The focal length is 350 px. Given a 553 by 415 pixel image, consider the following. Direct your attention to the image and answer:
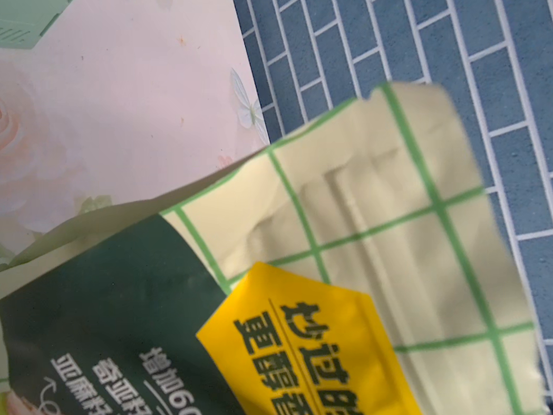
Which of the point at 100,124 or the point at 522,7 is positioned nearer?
the point at 100,124

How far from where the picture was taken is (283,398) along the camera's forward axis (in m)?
0.077

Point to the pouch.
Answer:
(110, 289)

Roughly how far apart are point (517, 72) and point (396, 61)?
13.0cm

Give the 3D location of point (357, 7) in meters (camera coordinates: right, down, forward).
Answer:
(0.104, -0.262, 0.561)

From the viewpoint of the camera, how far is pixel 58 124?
23.1 cm

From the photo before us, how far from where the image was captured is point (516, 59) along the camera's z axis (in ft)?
1.662

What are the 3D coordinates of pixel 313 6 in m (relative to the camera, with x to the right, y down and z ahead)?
(0.048, -0.281, 0.582)

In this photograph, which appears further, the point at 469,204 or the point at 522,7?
the point at 522,7

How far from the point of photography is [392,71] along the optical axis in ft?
1.820

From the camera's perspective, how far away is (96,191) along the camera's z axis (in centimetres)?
24.7

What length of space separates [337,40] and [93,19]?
1.255 ft

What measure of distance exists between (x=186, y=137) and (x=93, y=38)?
4.97 inches

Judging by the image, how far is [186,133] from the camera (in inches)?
14.76

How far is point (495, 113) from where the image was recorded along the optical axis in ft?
1.703

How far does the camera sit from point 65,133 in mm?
234

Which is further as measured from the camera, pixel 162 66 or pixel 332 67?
pixel 332 67
